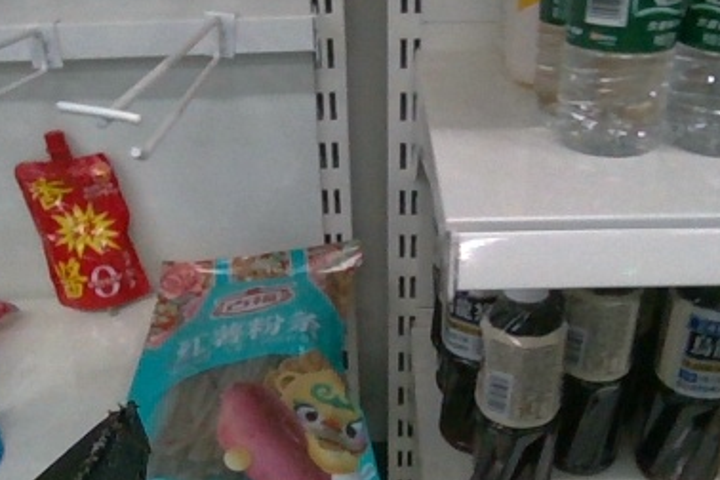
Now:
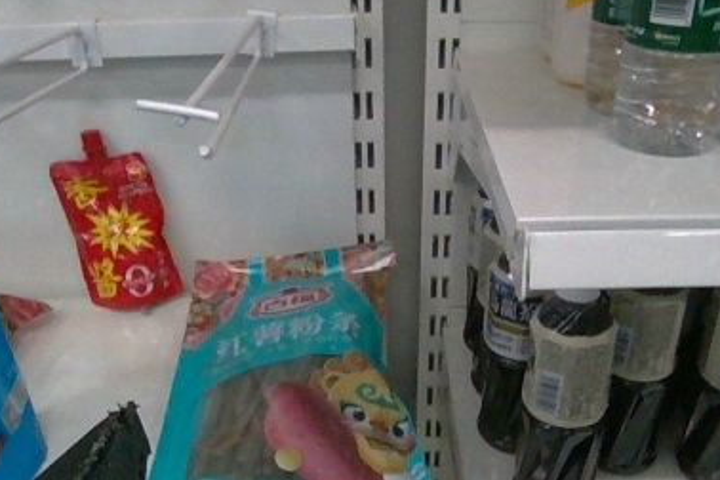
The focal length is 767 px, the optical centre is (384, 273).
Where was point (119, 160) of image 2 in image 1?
[83, 161]
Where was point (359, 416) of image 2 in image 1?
[311, 416]
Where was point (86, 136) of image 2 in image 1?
[50, 137]
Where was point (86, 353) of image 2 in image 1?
[50, 353]
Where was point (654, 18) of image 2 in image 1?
[589, 18]
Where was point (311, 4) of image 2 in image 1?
[272, 5]
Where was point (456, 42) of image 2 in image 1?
[417, 43]
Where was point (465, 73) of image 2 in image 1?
[423, 73]
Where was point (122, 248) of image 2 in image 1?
[88, 249]
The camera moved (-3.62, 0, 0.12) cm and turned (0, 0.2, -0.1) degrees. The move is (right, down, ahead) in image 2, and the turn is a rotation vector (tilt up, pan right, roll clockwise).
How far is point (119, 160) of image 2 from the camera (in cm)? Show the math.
Same point in image 1: (83, 161)
Lens distortion: small
Corrected for the turn = (83, 161) rotated by (0, -0.2, 0.1) degrees = (80, 160)
Shift in x = 80 − 119 = -39 px
Pixels from centre = 80 − 384 = -304 px
Depth = (focal length × move right − pixels from centre × move ahead) / shift = (767 × (-3.62) − (-304) × 0.12) / (-39) = (-2776.54 − (-36.48)) / (-39) = -2740.06 / (-39) = 70.3 cm
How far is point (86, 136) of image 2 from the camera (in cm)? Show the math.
Same point in image 1: (50, 137)
Lens distortion: small
Corrected for the turn = (50, 137) rotated by (0, -0.2, 0.1) degrees = (47, 136)
Shift in x = 47 − 86 = -39 px
Pixels from centre = 47 − 384 = -337 px
Depth = (focal length × move right − pixels from centre × move ahead) / shift = (767 × (-3.62) − (-337) × 0.12) / (-39) = (-2776.54 − (-40.44)) / (-39) = -2736.1 / (-39) = 70.2 cm
